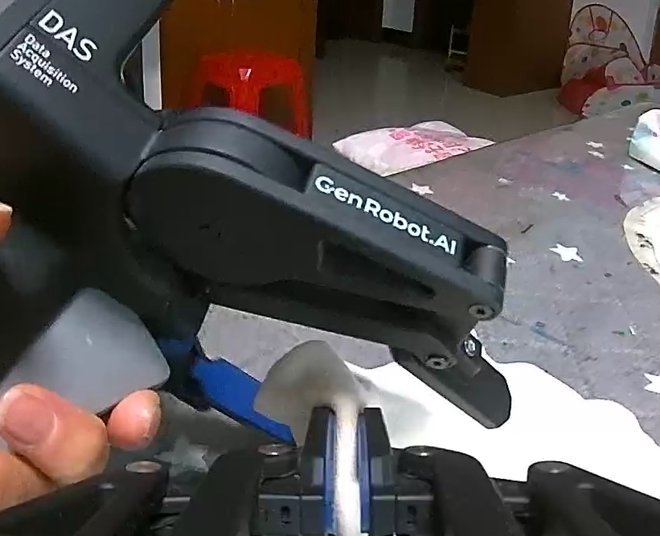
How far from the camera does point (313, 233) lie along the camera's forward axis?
0.125 metres

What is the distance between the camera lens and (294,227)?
0.125m

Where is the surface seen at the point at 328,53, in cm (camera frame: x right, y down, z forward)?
(-1.7, -165.2, 440.2)

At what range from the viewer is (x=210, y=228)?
128mm

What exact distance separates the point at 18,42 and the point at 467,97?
366.2 cm

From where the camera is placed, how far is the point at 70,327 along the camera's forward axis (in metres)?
0.133

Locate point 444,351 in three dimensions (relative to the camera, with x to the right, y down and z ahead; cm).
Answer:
(2.9, 2.1, 15.0)

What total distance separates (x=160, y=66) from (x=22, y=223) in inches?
75.93

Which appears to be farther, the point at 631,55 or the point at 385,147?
the point at 631,55

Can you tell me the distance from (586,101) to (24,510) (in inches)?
144.37

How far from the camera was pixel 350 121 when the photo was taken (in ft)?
9.598

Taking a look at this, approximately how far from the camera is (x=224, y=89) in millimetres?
1911

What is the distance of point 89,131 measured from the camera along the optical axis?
0.385 feet

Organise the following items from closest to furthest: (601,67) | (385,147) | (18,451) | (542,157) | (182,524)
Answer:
(182,524) < (18,451) < (542,157) < (385,147) < (601,67)

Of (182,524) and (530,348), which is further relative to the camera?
(530,348)

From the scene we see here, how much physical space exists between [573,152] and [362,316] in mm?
588

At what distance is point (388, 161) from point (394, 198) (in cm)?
94.5

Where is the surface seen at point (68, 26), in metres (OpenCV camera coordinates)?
(-0.059, -0.055, 0.118)

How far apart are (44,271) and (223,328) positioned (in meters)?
0.199

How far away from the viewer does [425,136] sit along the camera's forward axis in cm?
111.7

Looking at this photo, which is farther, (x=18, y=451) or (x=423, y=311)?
(x=423, y=311)

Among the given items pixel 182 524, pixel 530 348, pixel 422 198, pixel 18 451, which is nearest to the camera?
pixel 182 524

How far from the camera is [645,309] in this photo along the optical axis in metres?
0.361
